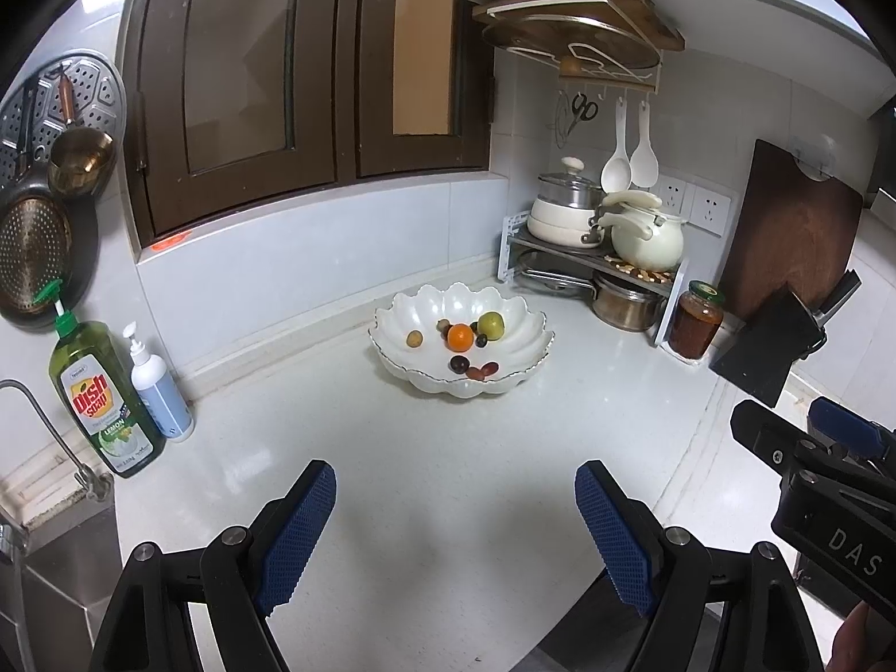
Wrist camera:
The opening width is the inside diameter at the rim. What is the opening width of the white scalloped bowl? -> 265 mm
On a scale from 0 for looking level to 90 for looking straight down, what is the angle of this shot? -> 33°
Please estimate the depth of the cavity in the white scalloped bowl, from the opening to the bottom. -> 58 mm
